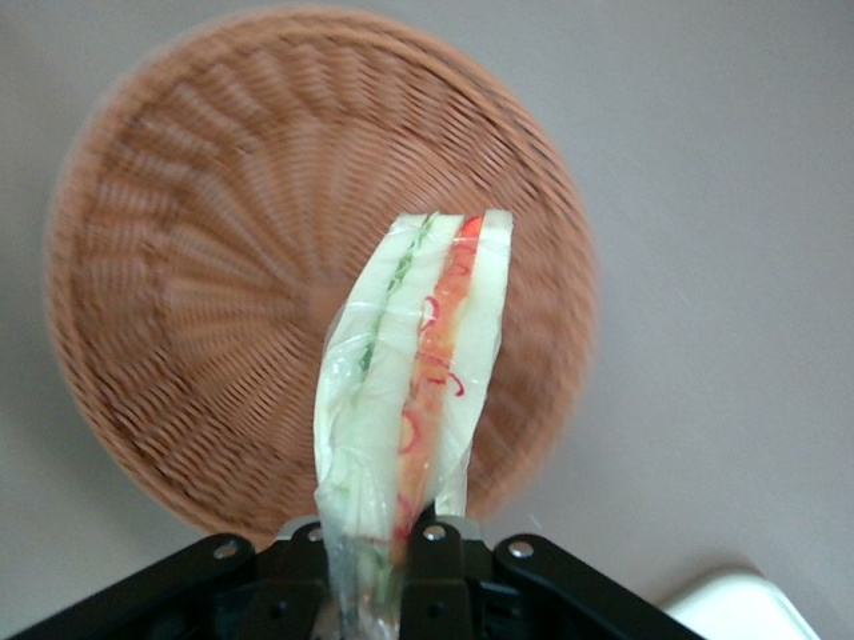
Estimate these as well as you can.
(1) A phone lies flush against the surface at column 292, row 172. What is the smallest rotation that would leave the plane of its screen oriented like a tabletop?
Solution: 1°
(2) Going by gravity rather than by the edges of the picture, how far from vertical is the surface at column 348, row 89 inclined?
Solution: 39°
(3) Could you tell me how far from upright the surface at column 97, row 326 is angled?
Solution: 28°
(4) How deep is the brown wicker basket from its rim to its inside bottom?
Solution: 0.05 meters
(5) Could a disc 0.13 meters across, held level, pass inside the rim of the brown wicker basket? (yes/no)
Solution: yes
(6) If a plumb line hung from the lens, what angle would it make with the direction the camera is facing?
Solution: 10°
